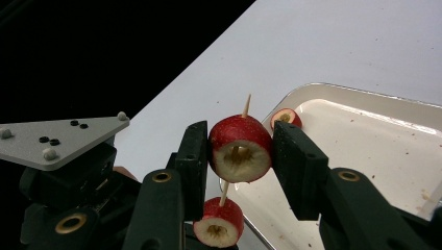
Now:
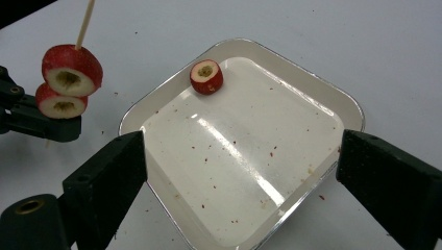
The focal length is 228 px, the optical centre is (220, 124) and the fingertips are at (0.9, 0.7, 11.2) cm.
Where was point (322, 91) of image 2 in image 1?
[411, 110]
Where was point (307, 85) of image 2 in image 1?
[391, 109]
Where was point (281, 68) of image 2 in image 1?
[358, 99]
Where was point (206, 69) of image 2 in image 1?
[284, 117]
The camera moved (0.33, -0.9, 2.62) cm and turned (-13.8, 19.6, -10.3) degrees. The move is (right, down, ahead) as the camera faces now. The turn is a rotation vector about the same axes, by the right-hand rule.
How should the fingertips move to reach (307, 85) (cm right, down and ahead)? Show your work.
Match in image 1: (391, 109)
Lens distortion: small
Without the rotation = (391, 109) rotated by (13.8, -19.6, 10.3) degrees = (298, 80)
Disparity in x = 298 − 307 = -9 px, too small to triangulate
Estimated depth ≈ 18.7 cm
Right of the camera = (x − centre x) × depth ÷ focal length = (307 − 220) × 18.7 ÷ 228 = 7.1 cm
Down from the camera = (y − centre y) × depth ÷ focal length = (85 − 124) × 18.7 ÷ 228 = -3.2 cm
Offset = (right, down, depth) − fingertips = (7.1, -3.2, 18.7) − (0.9, 0.7, 11.2) = (6.2, -3.9, 7.5) cm
Between the fingers? no
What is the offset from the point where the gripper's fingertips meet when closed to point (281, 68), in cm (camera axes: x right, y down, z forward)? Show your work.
Match in image 1: (358, 99)
Lens distortion: small
Without the rotation = (358, 99) rotated by (13.8, -19.6, 10.3) degrees = (277, 65)
Disparity in x = 277 − 281 = -4 px, too small to triangulate
Estimated depth ≈ 19.9 cm
Right of the camera = (x − centre x) × depth ÷ focal length = (281 − 220) × 19.9 ÷ 228 = 5.3 cm
Down from the camera = (y − centre y) × depth ÷ focal length = (68 − 124) × 19.9 ÷ 228 = -4.9 cm
Offset = (right, down, depth) − fingertips = (5.3, -4.9, 19.9) − (0.9, 0.7, 11.2) = (4.4, -5.6, 8.7) cm
Between the fingers? no
